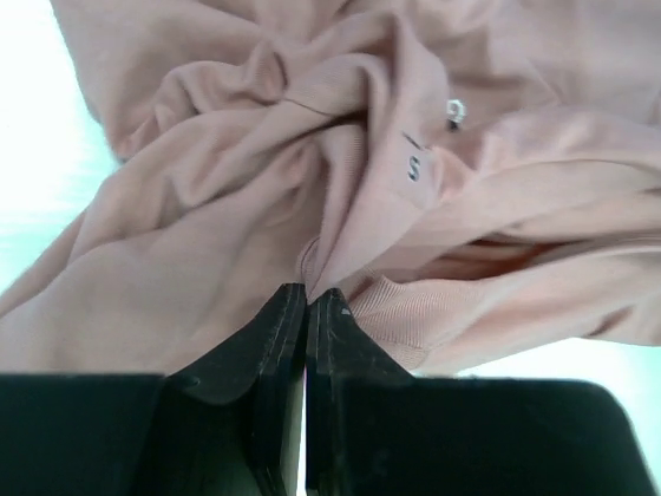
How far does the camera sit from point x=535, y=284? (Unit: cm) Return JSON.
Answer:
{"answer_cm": 22.7}
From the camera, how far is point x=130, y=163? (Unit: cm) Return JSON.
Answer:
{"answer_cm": 17.5}
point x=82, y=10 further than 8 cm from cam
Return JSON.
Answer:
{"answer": true}
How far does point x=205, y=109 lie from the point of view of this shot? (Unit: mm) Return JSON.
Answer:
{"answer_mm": 187}
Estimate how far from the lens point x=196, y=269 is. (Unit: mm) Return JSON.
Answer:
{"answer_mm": 189}
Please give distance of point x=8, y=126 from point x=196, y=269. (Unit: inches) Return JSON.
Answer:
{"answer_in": 3.4}
